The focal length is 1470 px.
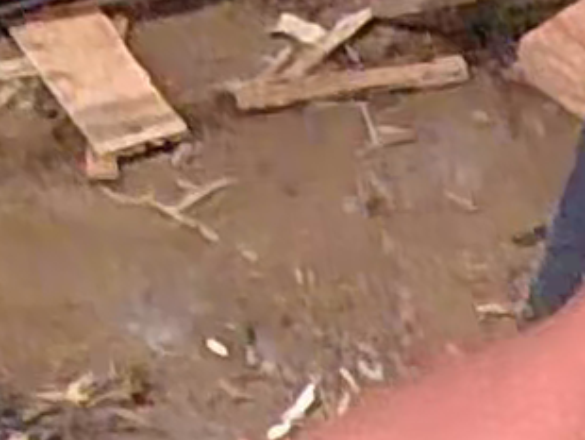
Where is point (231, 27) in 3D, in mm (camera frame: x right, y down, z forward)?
(-36, -114, 873)

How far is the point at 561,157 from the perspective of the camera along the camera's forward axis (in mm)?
815

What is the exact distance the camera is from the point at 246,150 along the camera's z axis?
2.686ft

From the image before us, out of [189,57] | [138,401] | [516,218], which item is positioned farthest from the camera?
[189,57]

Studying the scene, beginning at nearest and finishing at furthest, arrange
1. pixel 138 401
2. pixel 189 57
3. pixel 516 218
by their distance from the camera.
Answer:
pixel 138 401 < pixel 516 218 < pixel 189 57

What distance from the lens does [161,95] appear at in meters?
0.832

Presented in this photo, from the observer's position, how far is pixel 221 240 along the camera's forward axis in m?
0.772

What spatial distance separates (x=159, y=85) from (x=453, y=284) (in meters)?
0.213

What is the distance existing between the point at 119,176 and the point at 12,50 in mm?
121

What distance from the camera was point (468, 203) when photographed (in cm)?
77.9

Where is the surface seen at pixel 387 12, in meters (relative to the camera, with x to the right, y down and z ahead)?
(0.056, -0.122, 0.870)

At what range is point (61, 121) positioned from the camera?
830 millimetres

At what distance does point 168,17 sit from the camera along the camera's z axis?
0.882 meters

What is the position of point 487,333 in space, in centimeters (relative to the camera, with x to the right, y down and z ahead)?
(9.8, 5.7, 74.3)

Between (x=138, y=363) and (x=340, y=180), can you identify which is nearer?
(x=138, y=363)

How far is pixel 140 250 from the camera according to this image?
0.772 metres

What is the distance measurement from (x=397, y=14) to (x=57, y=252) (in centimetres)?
25.2

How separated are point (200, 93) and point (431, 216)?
16.5cm

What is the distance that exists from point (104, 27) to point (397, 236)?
8.87 inches

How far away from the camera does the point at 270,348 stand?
722 millimetres

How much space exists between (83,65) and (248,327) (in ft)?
0.682

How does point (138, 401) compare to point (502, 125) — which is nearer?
point (138, 401)
